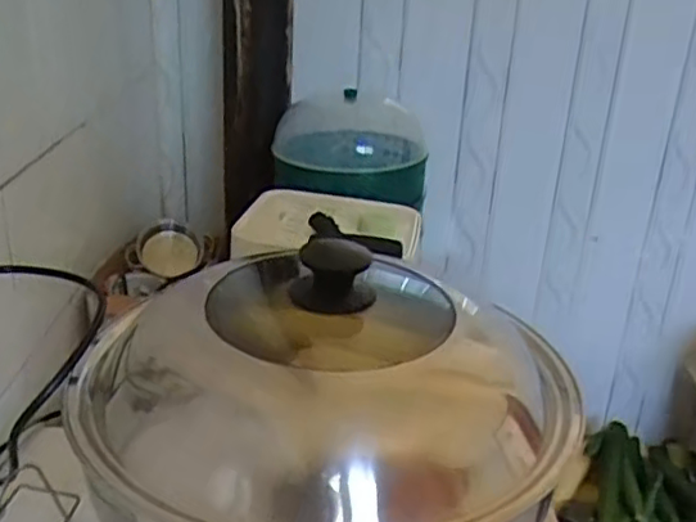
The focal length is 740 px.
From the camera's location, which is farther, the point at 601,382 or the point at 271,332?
the point at 601,382

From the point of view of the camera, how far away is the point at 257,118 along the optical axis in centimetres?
112.3

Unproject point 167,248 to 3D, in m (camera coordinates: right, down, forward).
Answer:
(-0.279, -0.019, 1.136)

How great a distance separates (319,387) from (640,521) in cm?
125.5

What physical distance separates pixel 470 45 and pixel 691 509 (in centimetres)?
103.9

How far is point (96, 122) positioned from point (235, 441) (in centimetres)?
99.6

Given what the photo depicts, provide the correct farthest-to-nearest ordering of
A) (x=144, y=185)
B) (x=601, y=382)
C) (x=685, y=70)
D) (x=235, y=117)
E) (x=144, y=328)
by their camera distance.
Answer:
(x=601, y=382)
(x=144, y=185)
(x=685, y=70)
(x=235, y=117)
(x=144, y=328)

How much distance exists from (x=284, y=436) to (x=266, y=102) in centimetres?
73.4

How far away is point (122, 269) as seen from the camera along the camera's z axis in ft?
3.534

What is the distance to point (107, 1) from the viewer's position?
123.1 cm

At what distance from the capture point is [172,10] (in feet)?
4.043

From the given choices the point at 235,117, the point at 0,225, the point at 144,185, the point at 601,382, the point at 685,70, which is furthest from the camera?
the point at 601,382

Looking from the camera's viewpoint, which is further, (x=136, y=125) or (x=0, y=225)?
(x=136, y=125)

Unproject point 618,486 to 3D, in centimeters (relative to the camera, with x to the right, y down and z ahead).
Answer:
(54.4, 45.4, 148.1)

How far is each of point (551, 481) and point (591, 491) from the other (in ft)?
3.709

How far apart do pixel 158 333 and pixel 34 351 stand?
1.135 ft

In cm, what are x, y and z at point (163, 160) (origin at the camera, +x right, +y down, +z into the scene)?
(-33.9, -18.5, 135.4)

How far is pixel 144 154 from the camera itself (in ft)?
4.425

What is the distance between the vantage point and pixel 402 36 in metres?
1.220

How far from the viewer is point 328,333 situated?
1.901 feet

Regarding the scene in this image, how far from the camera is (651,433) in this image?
1698mm

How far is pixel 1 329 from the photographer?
0.793 meters

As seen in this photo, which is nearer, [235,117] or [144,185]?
[235,117]
